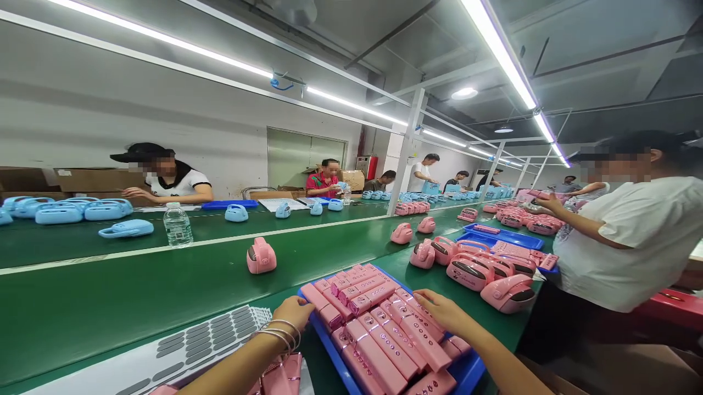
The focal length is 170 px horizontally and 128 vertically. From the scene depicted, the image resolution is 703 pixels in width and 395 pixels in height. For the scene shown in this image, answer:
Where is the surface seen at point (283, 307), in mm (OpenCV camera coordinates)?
(-106, 247, 294)

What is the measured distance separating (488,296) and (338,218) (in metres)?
1.068

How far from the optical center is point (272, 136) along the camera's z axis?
3077 millimetres

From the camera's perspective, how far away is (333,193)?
6.950ft

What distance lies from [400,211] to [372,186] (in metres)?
1.292

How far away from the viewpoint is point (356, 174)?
351.9 centimetres

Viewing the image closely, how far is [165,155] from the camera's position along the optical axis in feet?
3.159

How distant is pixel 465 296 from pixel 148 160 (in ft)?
5.600

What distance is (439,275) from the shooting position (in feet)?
1.965

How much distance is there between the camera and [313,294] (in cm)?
38.9

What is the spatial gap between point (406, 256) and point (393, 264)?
0.100m

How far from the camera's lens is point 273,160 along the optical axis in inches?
131.58

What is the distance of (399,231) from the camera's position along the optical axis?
31.39 inches

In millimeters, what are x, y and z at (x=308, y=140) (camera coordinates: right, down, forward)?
(-769, -1631, 3524)

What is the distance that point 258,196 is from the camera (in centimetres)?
216.9

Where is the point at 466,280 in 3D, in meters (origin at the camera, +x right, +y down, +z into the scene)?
(0.372, 0.327, 0.521)
